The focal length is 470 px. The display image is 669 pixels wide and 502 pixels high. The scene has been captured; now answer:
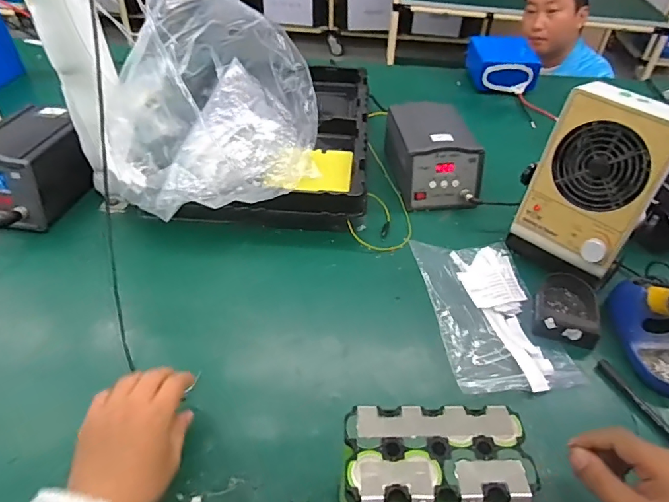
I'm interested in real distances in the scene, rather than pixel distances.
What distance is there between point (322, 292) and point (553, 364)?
0.999 feet

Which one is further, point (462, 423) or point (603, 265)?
point (603, 265)

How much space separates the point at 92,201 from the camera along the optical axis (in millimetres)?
742

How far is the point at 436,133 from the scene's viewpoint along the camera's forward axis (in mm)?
752

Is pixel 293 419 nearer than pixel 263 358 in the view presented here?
Yes

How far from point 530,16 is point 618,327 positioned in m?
1.033

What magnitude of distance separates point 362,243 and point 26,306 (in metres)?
0.442

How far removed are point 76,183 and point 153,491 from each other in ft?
1.627

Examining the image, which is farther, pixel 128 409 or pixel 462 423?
pixel 128 409

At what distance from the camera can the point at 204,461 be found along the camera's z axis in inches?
18.57

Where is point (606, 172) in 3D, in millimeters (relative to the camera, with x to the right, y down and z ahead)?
(333, -96, 556)

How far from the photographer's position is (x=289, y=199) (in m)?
0.688

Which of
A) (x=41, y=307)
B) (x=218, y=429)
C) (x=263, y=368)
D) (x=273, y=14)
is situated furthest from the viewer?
(x=273, y=14)

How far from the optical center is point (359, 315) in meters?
0.621

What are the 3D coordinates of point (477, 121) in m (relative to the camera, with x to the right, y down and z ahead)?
(0.332, -0.298, 1.069)

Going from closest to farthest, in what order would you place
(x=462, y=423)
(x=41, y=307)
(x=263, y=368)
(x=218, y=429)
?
(x=462, y=423)
(x=218, y=429)
(x=263, y=368)
(x=41, y=307)

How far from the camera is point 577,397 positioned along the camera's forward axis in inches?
20.54

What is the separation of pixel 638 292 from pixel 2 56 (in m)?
1.281

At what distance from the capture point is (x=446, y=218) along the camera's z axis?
0.744m

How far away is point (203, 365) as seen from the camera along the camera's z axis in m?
0.555

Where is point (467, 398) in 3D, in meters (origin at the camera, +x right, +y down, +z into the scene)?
(0.142, 0.157, 0.494)

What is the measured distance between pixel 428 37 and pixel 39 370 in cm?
254.4

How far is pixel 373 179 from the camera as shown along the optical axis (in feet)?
2.488
